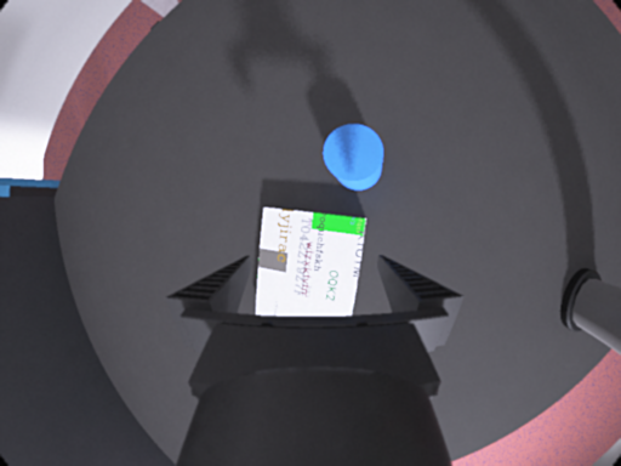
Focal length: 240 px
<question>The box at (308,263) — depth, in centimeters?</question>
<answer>approx. 24.5 centimeters</answer>
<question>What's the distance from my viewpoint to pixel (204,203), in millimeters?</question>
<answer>approx. 308 millimeters</answer>
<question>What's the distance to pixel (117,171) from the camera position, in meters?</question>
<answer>approx. 0.376 meters</answer>
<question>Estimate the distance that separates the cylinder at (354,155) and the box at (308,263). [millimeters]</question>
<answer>approx. 118 millimeters</answer>
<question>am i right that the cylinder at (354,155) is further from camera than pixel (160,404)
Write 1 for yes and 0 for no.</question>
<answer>0</answer>
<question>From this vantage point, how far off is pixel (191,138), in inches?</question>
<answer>approx. 12.3 inches</answer>
